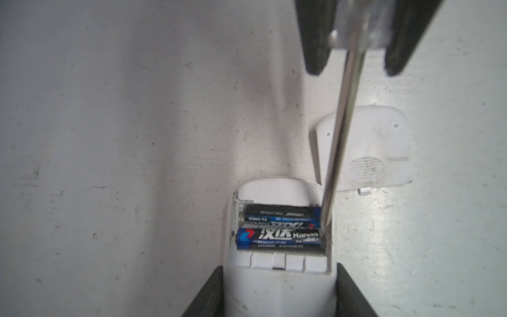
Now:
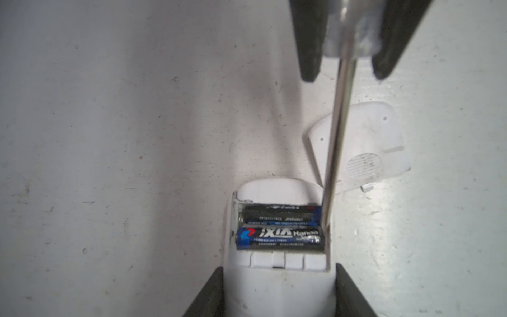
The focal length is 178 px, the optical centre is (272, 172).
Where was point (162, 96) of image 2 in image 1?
[175, 82]
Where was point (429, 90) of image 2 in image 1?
[451, 84]
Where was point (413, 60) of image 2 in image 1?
[435, 53]
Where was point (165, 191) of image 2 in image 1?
[177, 178]
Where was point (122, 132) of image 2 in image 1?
[134, 117]
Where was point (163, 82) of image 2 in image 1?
[176, 67]
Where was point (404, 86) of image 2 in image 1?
[426, 79]
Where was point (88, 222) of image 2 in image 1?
[99, 207]
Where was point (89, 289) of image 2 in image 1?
[99, 273]
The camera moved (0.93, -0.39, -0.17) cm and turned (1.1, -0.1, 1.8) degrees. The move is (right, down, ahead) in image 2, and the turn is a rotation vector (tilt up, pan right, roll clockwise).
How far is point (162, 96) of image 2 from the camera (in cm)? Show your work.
Same point in image 1: (175, 82)
Lens distortion: small
Corrected for the turn = (175, 82) rotated by (-1.1, 0.1, -1.8) degrees = (174, 89)
Parallax in x = 174 - 162 = 12 px
Pixels from centre = 174 - 272 = -98 px
Depth = (focal length * move right - pixels from centre * move ahead) / parallax = (178 * 0.93 - (-98) * (-0.17)) / 12 = (165.54 - 16.66) / 12 = 148.88 / 12 = 12.4 cm
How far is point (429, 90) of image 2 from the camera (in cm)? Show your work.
Same point in image 1: (451, 84)
Lens distortion: small
Corrected for the turn = (451, 84) rotated by (-1.1, 0.1, -1.8) degrees = (447, 83)
Parallax in x = 447 - 429 = 18 px
Pixels from centre = 447 - 272 = 175 px
Depth = (focal length * move right - pixels from centre * move ahead) / parallax = (178 * 0.93 - 175 * (-0.17)) / 18 = (165.54 - (-29.75)) / 18 = 195.29 / 18 = 10.8 cm
